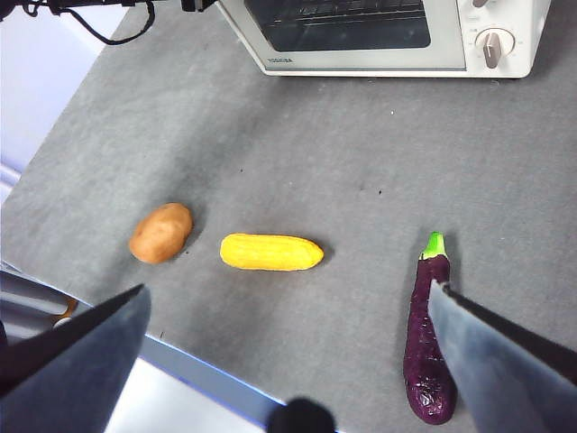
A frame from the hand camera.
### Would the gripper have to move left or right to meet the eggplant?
Right

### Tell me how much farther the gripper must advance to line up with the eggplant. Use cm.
14.7 cm

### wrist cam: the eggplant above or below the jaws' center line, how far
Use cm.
Down 18.5 cm

